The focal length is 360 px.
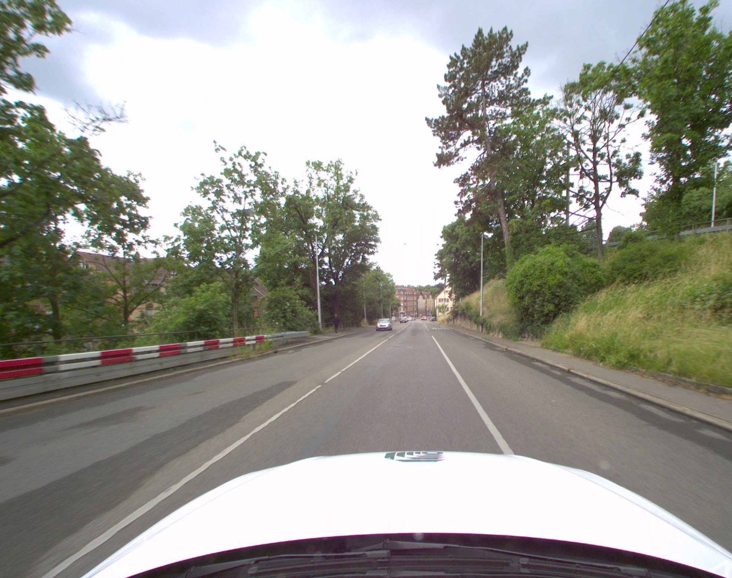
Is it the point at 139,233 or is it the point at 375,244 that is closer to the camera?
the point at 139,233

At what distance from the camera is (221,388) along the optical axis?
8.23m

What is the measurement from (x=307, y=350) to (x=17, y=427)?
12.0 metres

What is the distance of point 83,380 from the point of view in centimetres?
845

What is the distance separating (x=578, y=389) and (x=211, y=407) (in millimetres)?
7008

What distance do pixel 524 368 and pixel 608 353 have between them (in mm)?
2546

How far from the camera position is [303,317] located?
87.9ft

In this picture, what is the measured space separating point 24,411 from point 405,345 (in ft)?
46.8

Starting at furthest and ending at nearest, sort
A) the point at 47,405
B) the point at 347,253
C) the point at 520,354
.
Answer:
the point at 347,253 > the point at 520,354 > the point at 47,405

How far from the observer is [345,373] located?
31.7 ft

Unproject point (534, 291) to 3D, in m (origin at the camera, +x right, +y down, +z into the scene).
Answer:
(8.97, 0.11, 18.02)

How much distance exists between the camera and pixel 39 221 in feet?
35.7

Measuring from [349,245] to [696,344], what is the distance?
37.0m

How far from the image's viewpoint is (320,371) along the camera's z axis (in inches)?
408

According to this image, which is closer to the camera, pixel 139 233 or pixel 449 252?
pixel 139 233

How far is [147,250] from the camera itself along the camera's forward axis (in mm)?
27659

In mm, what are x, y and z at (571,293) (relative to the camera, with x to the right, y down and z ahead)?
(10908, 233, 17738)

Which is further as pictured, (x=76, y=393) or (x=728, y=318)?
(x=728, y=318)

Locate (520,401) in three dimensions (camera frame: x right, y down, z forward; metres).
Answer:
(2.71, 1.94, 5.82)

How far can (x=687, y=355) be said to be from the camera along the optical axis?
22.1 feet

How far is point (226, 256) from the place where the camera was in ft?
80.6

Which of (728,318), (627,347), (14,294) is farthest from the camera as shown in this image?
(14,294)

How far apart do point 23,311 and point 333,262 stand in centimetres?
2711
